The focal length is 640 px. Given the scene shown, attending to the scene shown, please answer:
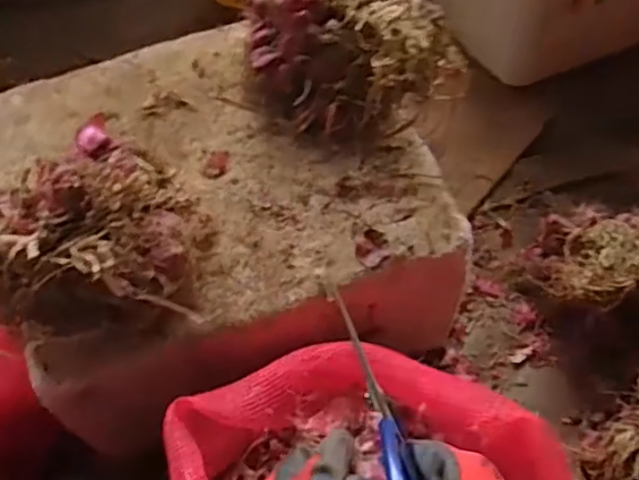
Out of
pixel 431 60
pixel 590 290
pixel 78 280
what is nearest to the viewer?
pixel 78 280

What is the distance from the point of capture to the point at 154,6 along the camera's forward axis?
130.9 centimetres

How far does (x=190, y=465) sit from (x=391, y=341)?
0.342 meters

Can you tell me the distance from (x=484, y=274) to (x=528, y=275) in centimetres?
6.4

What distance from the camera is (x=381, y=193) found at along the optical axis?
670 millimetres

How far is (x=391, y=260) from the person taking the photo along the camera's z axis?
0.629 metres

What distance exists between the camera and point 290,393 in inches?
21.55

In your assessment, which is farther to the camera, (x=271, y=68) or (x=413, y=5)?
(x=271, y=68)

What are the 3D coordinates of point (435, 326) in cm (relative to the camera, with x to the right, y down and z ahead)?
(14.1, 10.5, 77.2)

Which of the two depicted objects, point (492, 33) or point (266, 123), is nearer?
point (266, 123)

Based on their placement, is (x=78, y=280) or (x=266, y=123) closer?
(x=78, y=280)

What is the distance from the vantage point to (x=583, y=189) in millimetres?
1017

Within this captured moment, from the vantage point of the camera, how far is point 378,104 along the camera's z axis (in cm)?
64.7

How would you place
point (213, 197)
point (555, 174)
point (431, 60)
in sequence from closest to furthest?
1. point (431, 60)
2. point (213, 197)
3. point (555, 174)

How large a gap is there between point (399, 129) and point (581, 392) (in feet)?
1.490

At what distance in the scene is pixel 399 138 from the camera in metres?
0.697

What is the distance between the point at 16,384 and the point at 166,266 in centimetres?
23.0

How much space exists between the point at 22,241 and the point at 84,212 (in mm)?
55

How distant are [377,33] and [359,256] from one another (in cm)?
21.3

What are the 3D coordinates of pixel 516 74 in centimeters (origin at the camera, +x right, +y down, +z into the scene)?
(34.5, -28.9, 114.1)

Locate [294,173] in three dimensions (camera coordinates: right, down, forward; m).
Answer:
(-0.027, -0.070, 0.687)

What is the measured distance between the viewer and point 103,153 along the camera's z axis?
0.603m

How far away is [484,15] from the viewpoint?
1.137 metres
